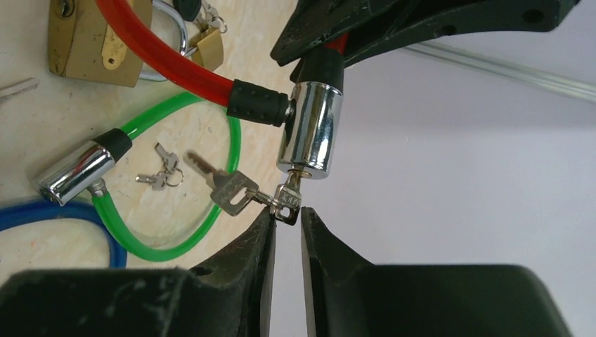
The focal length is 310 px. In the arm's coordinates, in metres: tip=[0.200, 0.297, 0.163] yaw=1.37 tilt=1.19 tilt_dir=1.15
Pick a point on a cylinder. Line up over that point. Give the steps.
Cylinder: at (305, 154)
Where the gripper would land: (51, 118)
Offset right in the image: about 0.015 m
Offset up in the image: about 0.032 m (measured parallel to the ground, though from here the point appears below the landing spot)
Image right, in the arm's axes = (cos(yaw), sin(yaw)) = (cos(1.37), sin(1.37)) = (0.199, 0.980)
Image up, in the arm's axes = (-sin(yaw), cos(yaw)) = (-0.980, 0.199)
Move = offset right * image right + offset up * image up = 0.015 * (0.199, 0.980) + 0.032 * (-0.980, 0.199) = (-0.028, 0.021) m
New position = tip + move = (0.200, 0.297) + (-0.028, 0.021) = (0.172, 0.318) m
Length of the move = sqrt((-0.028)^2 + 0.021^2) = 0.035 m
Lined up before moving (within 0.02 m)? 0.035 >= 0.02, so no
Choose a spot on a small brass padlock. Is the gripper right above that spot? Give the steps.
Small brass padlock: at (207, 42)
Where the gripper would land: (51, 118)
Offset right in the image: about 0.132 m
Offset up in the image: about -0.042 m (measured parallel to the ground, though from here the point appears above the landing spot)
Image right, in the arm's axes = (cos(yaw), sin(yaw)) = (cos(1.37), sin(1.37)) = (0.199, 0.980)
Image up, in the arm's axes = (-sin(yaw), cos(yaw)) = (-0.980, 0.199)
Move = offset right * image right + offset up * image up = 0.132 * (0.199, 0.980) + (-0.042) * (-0.980, 0.199) = (0.067, 0.121) m
New position = tip + move = (0.200, 0.297) + (0.067, 0.121) = (0.267, 0.418) m
Length of the move = sqrt(0.067^2 + 0.121^2) = 0.138 m
Lined up (within 0.02 m)? 0.138 >= 0.02, so no
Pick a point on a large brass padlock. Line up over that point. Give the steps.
Large brass padlock: at (90, 55)
Where the gripper would land: (51, 118)
Offset right in the image: about 0.034 m
Offset up in the image: about 0.022 m
Image right, in the arm's axes = (cos(yaw), sin(yaw)) = (cos(1.37), sin(1.37)) = (0.199, 0.980)
Image up, in the arm's axes = (-sin(yaw), cos(yaw)) = (-0.980, 0.199)
Move = offset right * image right + offset up * image up = 0.034 * (0.199, 0.980) + 0.022 * (-0.980, 0.199) = (-0.015, 0.038) m
New position = tip + move = (0.200, 0.297) + (-0.015, 0.038) = (0.185, 0.335) m
Length of the move = sqrt((-0.015)^2 + 0.038^2) = 0.041 m
Lined up before moving (within 0.02 m)? 0.041 >= 0.02, so no
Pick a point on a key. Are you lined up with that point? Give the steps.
Key: at (156, 180)
Where the gripper would land: (51, 118)
Offset right in the image: about 0.019 m
Offset up in the image: about -0.113 m
Image right, in the arm's axes = (cos(yaw), sin(yaw)) = (cos(1.37), sin(1.37)) = (0.199, 0.980)
Image up, in the arm's axes = (-sin(yaw), cos(yaw)) = (-0.980, 0.199)
Move = offset right * image right + offset up * image up = 0.019 * (0.199, 0.980) + (-0.113) * (-0.980, 0.199) = (0.115, -0.004) m
New position = tip + move = (0.200, 0.297) + (0.115, -0.004) = (0.315, 0.293) m
Length of the move = sqrt(0.115^2 + (-0.004)^2) = 0.115 m
Lined up (within 0.02 m)? 0.115 >= 0.02, so no
